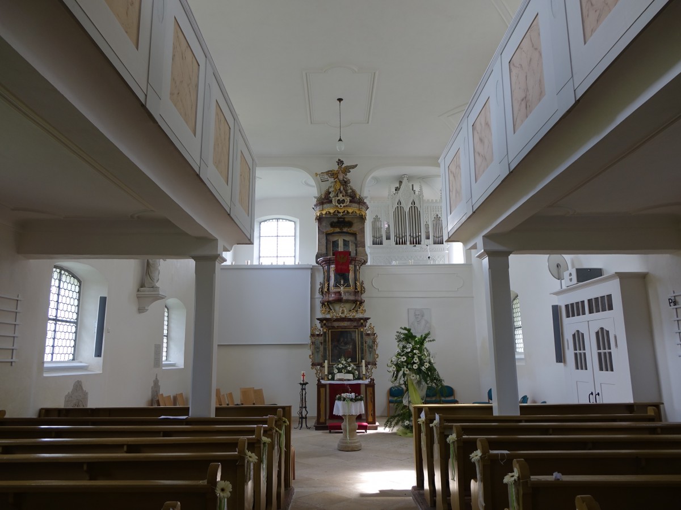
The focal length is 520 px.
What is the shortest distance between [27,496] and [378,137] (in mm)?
11559

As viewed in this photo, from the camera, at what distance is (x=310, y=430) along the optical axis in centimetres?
1135

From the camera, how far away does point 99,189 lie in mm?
4898

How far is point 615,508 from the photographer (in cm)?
279

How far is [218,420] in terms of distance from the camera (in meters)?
5.36

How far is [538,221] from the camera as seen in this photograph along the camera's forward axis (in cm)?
612

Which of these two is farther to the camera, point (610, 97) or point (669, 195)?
point (669, 195)

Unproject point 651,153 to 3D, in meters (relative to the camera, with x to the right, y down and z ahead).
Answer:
(2.47, -0.81, 4.11)

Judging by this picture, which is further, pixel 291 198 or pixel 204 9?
pixel 291 198

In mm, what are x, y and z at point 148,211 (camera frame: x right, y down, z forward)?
(-2108, -483, 5672)

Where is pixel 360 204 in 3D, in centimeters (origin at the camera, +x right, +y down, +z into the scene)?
(50, -129, 1327)

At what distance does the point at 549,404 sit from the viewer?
6281 mm

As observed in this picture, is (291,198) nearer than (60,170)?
No

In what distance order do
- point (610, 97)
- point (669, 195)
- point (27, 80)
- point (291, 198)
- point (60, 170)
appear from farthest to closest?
point (291, 198), point (669, 195), point (60, 170), point (610, 97), point (27, 80)

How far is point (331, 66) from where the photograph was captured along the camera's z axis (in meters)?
10.1

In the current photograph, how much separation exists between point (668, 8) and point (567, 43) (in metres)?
1.06

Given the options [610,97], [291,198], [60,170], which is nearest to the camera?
[610,97]

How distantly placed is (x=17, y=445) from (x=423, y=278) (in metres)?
11.3

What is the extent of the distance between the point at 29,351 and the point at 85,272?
5.66 ft

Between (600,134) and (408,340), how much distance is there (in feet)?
26.6

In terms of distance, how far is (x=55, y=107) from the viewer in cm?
276

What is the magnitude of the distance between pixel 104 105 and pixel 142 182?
40.1 inches

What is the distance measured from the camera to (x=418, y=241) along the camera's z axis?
1485 centimetres
